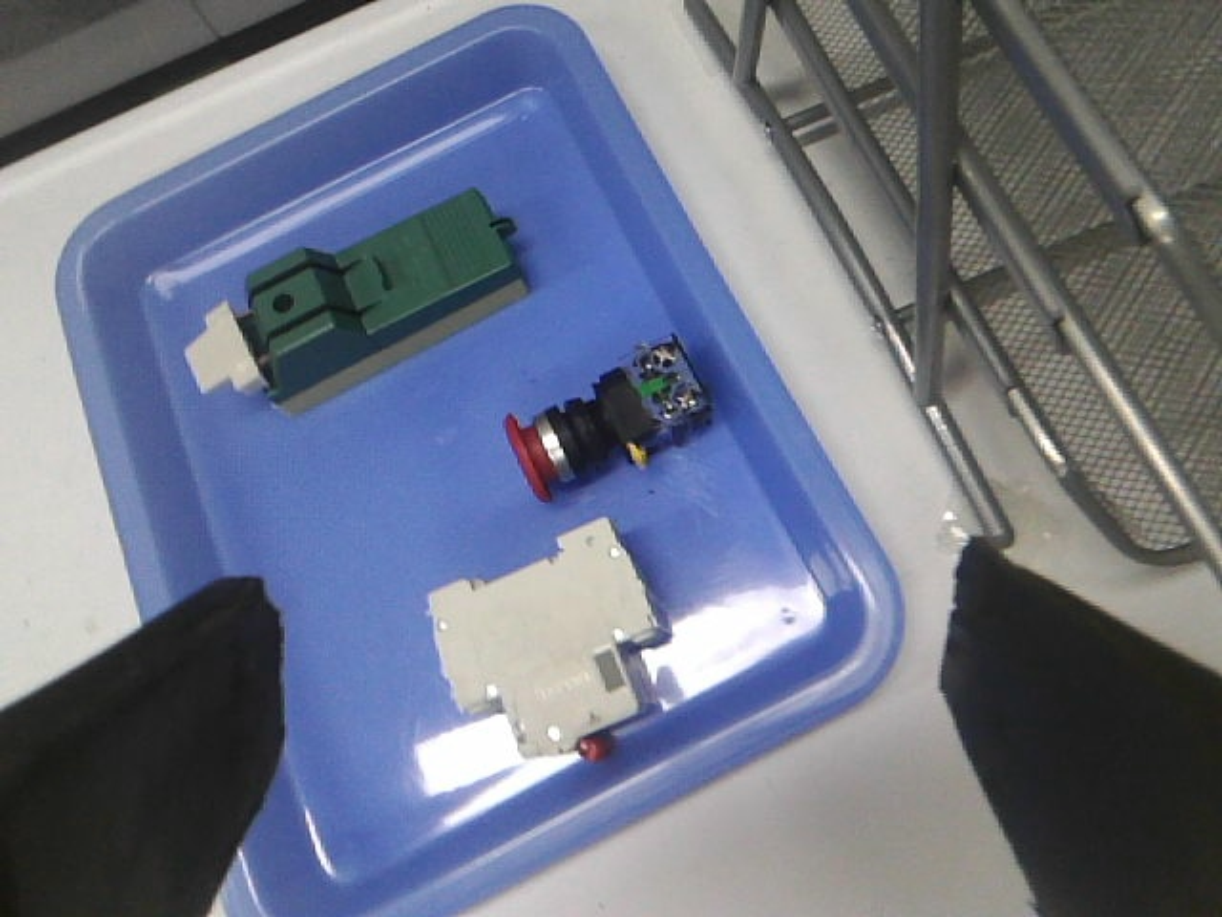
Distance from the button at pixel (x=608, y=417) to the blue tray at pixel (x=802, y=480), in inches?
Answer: 3.0 inches
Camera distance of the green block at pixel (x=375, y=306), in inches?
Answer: 15.1 inches
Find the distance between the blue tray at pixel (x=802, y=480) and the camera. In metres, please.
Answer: 0.336 metres
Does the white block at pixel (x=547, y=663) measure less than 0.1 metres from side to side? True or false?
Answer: True
